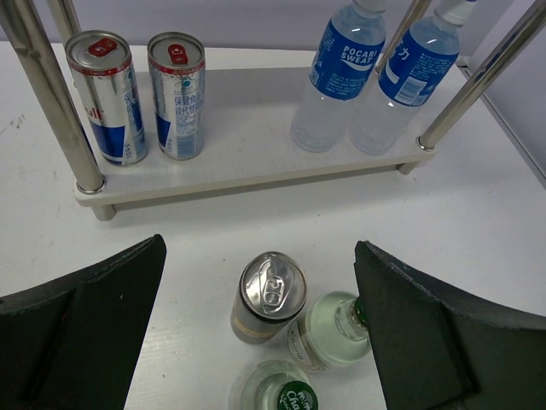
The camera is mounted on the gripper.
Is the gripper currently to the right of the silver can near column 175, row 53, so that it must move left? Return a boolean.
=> true
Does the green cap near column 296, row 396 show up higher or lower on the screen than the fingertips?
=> lower
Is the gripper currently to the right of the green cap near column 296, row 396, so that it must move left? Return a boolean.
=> false
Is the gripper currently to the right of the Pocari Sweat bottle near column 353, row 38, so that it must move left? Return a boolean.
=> false
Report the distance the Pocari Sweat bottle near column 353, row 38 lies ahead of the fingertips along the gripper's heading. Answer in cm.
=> 24.6 centimetres
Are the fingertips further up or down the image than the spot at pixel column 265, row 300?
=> up
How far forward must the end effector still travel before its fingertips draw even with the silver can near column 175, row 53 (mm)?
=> 215 millimetres
